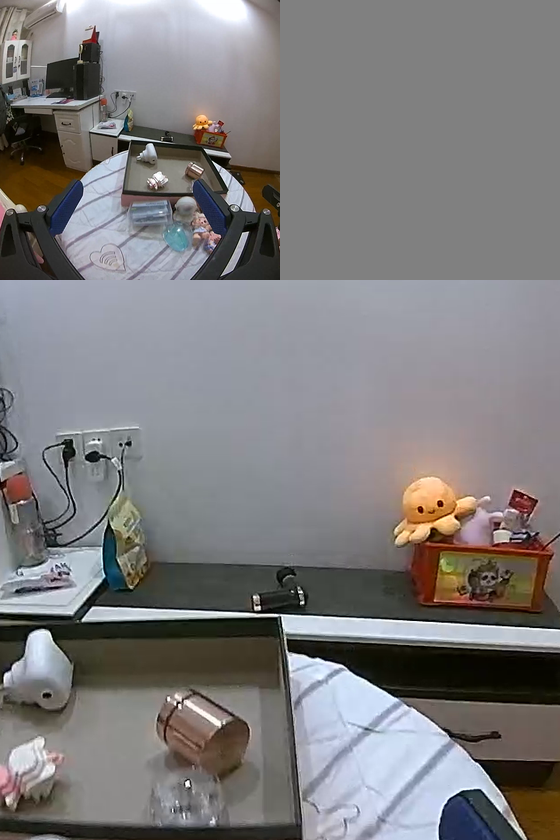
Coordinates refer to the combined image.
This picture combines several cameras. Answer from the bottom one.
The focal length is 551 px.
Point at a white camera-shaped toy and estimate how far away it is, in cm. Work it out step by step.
Pixel: (40, 671)
Opposite edges: (33, 707), (49, 631)
Size in the image = √((49 - 33)² + (707 - 631)²) = 78 px
Physical size ≈ 6.6 cm
Distance = focal length · physical size / size in the image = 551 · 6.6 / 78 = 46.6 cm
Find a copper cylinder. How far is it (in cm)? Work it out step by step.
Pixel: (202, 729)
Opposite edges: (158, 712), (245, 755)
Size in the image = √((245 - 158)² + (755 - 712)²) = 97 px
Physical size ≈ 6.7 cm
Distance = focal length · physical size / size in the image = 551 · 6.7 / 97 = 38.1 cm
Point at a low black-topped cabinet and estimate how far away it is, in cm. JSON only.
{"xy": [350, 598], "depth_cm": 128.4}
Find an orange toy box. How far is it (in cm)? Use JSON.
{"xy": [479, 572], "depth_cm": 116.3}
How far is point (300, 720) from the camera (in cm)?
42.7
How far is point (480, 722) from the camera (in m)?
1.152
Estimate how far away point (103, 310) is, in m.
1.228
